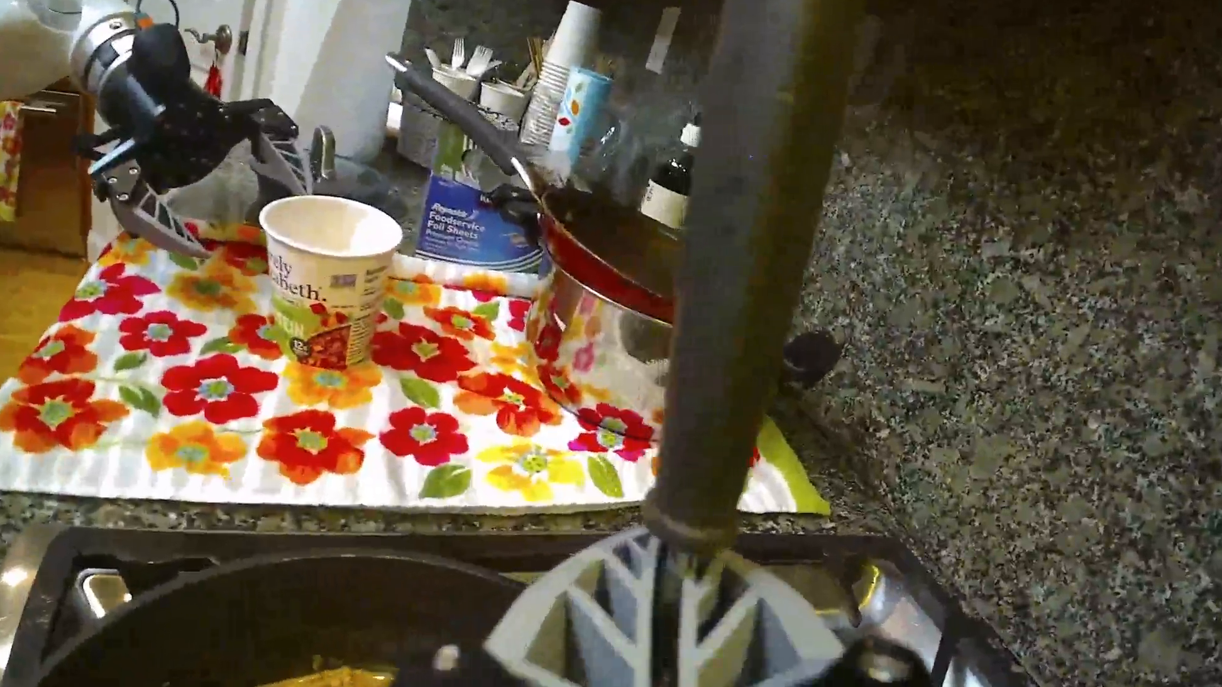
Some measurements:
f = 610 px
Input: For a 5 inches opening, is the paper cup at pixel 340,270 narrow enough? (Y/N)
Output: Y
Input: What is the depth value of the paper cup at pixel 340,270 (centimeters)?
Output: 36.7 centimeters
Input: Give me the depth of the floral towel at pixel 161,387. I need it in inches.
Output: 12.9 inches
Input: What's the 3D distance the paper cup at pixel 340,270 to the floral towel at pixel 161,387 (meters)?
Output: 0.128 meters
